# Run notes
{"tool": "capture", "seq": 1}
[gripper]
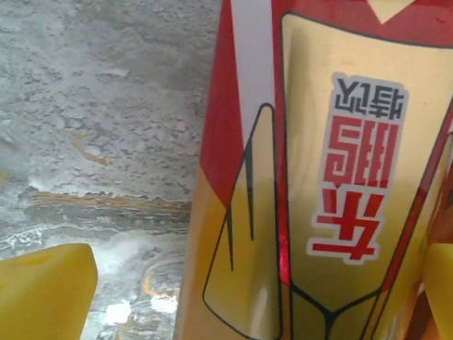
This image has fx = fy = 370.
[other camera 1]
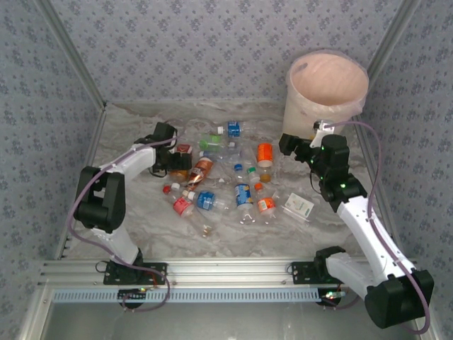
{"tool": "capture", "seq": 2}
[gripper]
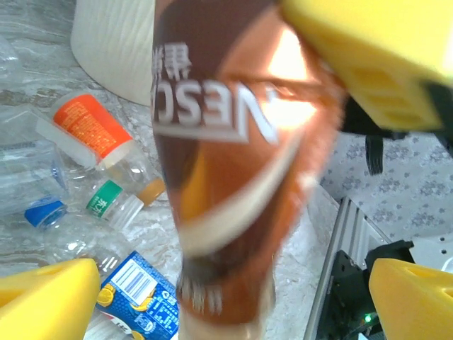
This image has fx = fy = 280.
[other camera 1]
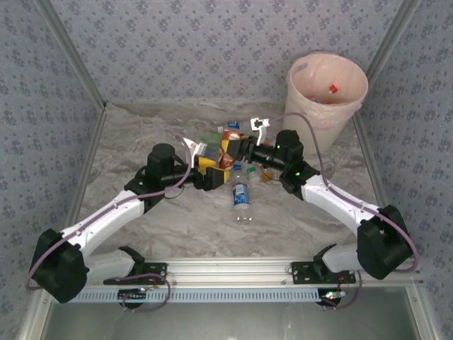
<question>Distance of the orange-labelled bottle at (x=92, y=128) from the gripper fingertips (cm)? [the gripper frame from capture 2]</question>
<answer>Estimated at 28.7 centimeters.</answer>
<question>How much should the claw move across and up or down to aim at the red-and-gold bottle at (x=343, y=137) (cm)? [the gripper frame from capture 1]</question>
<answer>Adjust 1.6 centimeters right and 3.9 centimeters up.</answer>
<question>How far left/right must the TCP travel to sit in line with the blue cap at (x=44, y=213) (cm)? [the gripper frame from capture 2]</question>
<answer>Probably 17.1 centimeters left.</answer>
